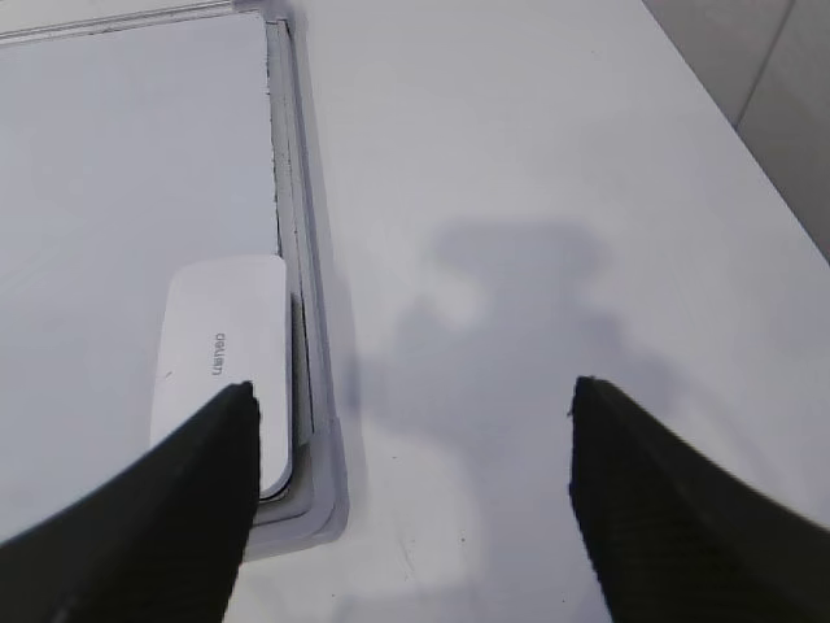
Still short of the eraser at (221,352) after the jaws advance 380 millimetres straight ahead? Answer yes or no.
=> no
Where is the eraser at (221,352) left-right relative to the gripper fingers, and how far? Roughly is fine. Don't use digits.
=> left: eighty-nine millimetres
